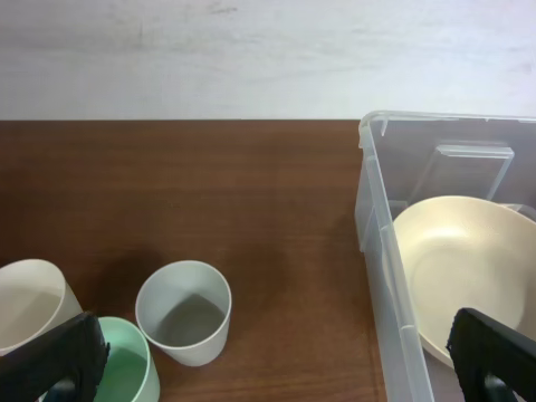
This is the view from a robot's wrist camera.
<question>For alignment with the white bowl at column 485, row 261, is a rightward move of the end effector required? (Y/N)</question>
<answer>Y</answer>
<question>What's the move from fingertips to the pale green cup at column 130, row 379, per gripper axis?</question>
<answer>Approximately 13.7 centimetres to the left, 21.6 centimetres down and 15.1 centimetres forward.</answer>
<question>how far ahead of the gripper tips is the white bowl at column 485, row 261 along its axis</question>
<answer>25.6 centimetres.</answer>
